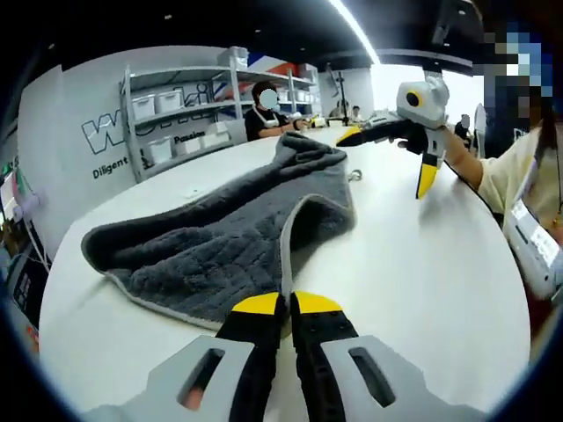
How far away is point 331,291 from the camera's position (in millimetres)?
133

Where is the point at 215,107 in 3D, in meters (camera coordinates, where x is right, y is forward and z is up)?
(-0.978, 2.202, 1.445)

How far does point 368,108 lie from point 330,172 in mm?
5938

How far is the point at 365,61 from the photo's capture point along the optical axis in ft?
12.789

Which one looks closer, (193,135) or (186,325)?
(186,325)

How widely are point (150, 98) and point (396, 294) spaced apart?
7.457 feet

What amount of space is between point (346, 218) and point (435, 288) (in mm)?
136

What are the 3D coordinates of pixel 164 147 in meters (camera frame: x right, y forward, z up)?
(-1.392, 1.754, 0.737)

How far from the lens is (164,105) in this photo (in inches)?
57.97

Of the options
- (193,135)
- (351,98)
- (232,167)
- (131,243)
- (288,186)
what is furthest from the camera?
(351,98)

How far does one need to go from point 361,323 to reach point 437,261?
0.102m

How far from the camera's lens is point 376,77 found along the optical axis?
412.0 cm

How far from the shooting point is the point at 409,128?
23.3cm

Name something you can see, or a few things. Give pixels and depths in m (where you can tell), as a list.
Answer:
- dark grey towel (229,229)
- white table (422,264): 0.132 m

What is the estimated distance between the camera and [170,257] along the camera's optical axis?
0.547 ft

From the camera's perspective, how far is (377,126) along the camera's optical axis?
0.828 feet

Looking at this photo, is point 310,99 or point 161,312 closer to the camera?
point 161,312

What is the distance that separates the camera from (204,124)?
2.548 meters
